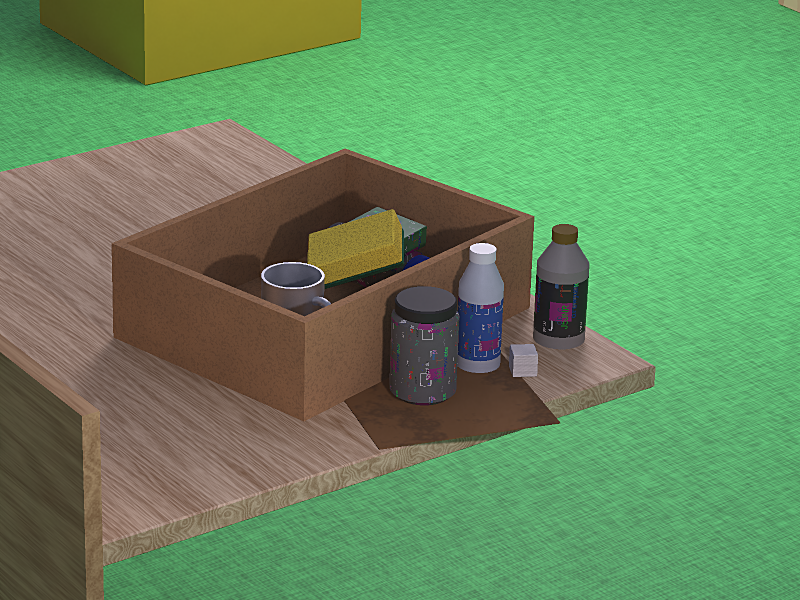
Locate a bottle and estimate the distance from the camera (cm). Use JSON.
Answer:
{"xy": [561, 291], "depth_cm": 314.1}

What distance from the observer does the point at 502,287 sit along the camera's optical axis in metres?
3.081

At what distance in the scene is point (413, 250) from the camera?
324.5 cm

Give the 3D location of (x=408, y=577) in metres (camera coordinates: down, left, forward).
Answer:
(0.398, -0.012, 3.917)

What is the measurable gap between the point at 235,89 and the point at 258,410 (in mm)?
2696

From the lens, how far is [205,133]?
147.41 inches

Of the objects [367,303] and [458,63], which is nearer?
[367,303]

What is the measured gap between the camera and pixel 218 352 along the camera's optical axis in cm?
305.3

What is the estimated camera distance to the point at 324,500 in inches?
161.87

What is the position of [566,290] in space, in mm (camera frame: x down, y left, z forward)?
(-11, -192, 3140)

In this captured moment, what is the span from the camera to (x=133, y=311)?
3.129m

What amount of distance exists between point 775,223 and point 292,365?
2283 mm

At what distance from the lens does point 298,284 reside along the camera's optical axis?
10.259ft

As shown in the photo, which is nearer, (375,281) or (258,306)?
(258,306)

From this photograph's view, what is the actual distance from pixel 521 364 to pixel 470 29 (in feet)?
9.829

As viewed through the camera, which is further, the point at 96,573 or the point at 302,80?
the point at 302,80

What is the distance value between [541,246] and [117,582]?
1370 mm

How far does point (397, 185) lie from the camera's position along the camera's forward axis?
10.948 ft
